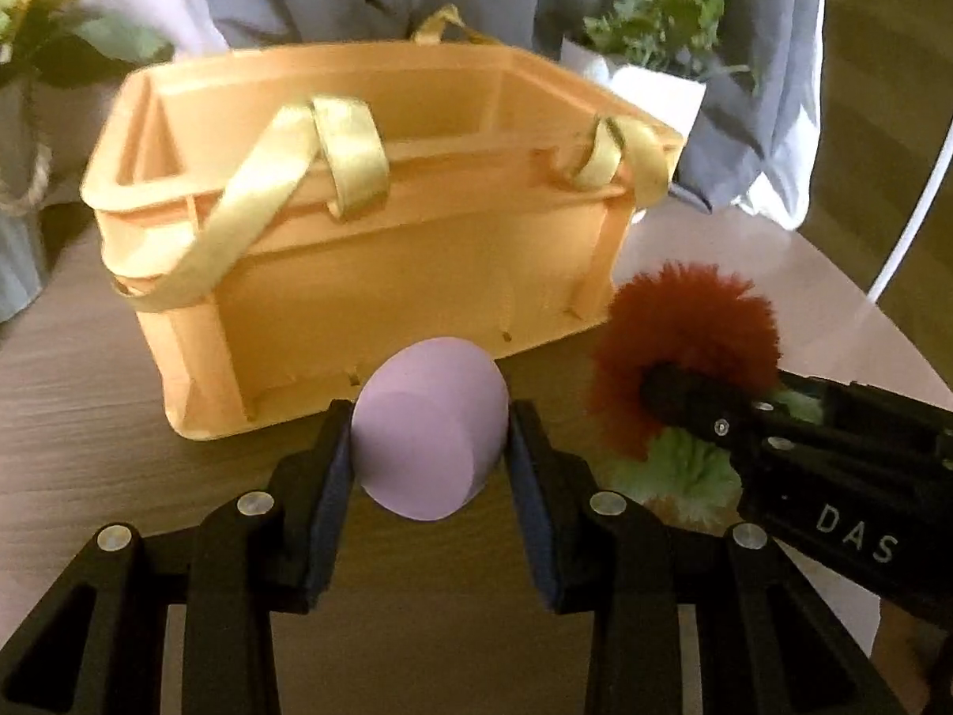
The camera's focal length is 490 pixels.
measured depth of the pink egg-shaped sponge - 97 mm
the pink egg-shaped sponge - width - 33 mm
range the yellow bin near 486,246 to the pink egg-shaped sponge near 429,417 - 146 mm
